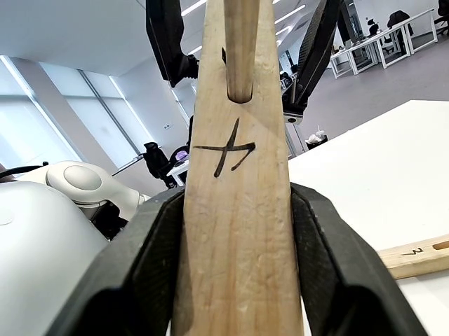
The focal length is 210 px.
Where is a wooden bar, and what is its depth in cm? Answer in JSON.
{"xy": [240, 12], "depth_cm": 7.1}
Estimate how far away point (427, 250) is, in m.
0.254
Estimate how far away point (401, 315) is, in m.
0.051
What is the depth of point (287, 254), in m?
0.073
